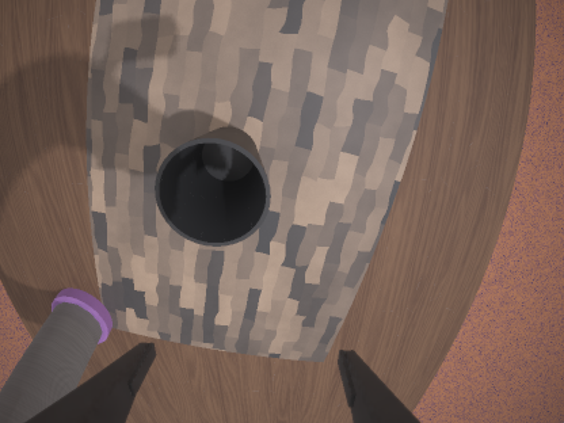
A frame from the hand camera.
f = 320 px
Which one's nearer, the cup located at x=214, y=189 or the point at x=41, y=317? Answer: the cup located at x=214, y=189
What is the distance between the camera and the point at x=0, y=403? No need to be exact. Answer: 18 centimeters
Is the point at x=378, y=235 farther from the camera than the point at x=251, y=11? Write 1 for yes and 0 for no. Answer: 1
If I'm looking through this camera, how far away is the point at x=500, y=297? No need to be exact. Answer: 133 centimeters
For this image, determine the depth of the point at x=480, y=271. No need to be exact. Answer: 36 centimeters
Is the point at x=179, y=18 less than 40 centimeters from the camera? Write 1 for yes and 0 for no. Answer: 1
